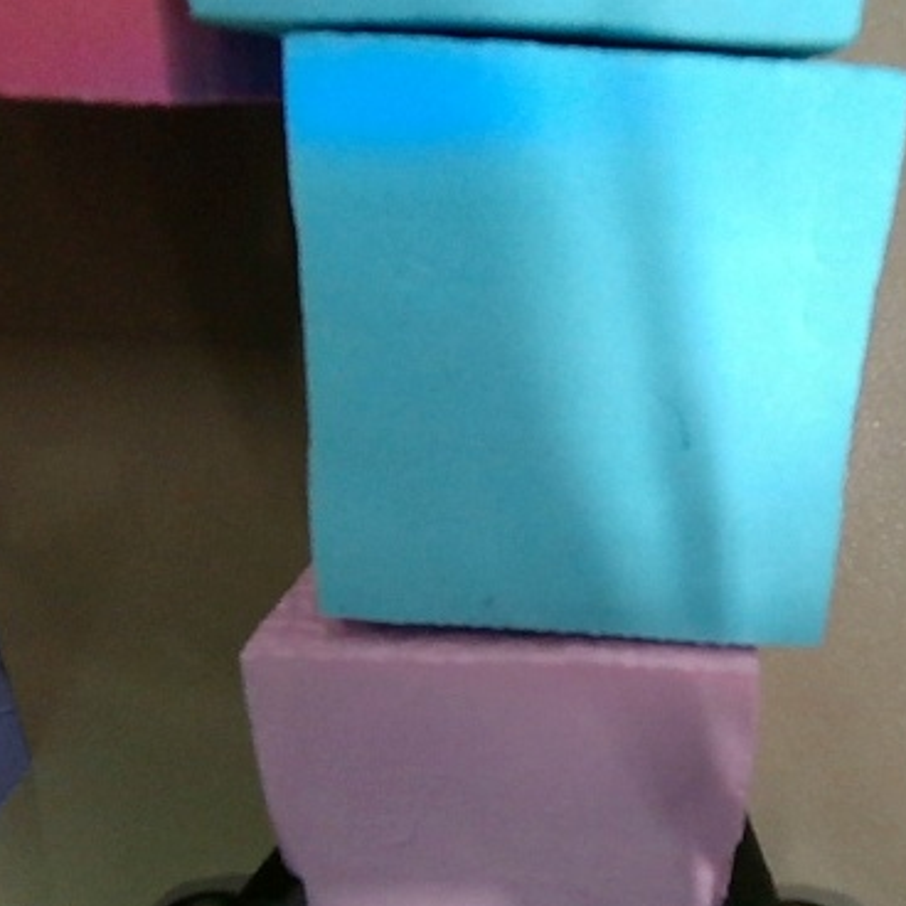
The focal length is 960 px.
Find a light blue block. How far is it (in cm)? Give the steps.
Pixel: (592, 267)
Endpoints: (563, 627), (599, 50)
Size in pixels = sqrt((599 - 563)**2 + (627 - 50)**2) = 578 px
True size ~ 5.9 cm
Depth = focal length * true size / size in pixels = 960 * 5.9 / 578 = 9.8 cm
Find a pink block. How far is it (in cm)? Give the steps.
Pixel: (503, 808)
Endpoints: (266, 800), (725, 878)
Size in pixels = sqrt((725 - 266)**2 + (878 - 800)**2) = 466 px
True size ~ 5.8 cm
Depth = focal length * true size / size in pixels = 960 * 5.8 / 466 = 11.9 cm
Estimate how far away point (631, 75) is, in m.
0.086
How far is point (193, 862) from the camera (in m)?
0.196
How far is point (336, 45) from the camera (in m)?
0.086
